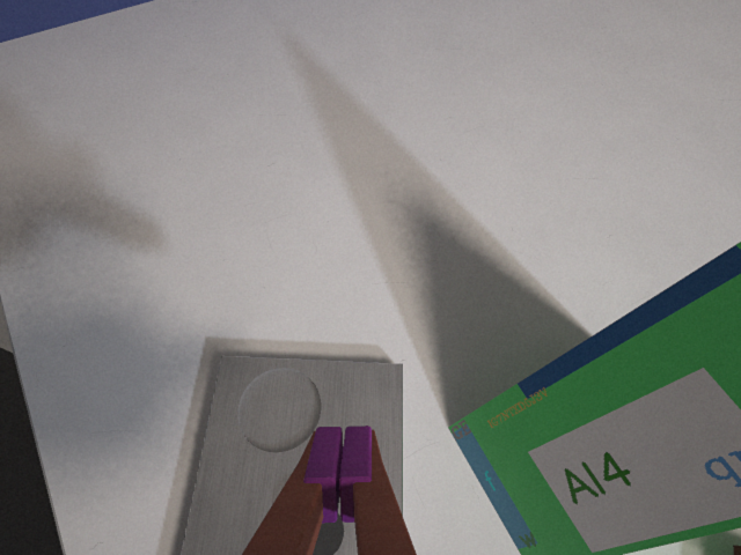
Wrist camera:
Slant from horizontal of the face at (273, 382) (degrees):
0
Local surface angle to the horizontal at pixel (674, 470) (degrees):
59
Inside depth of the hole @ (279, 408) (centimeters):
0.4
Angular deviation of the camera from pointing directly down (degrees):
28
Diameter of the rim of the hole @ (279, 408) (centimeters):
4.2
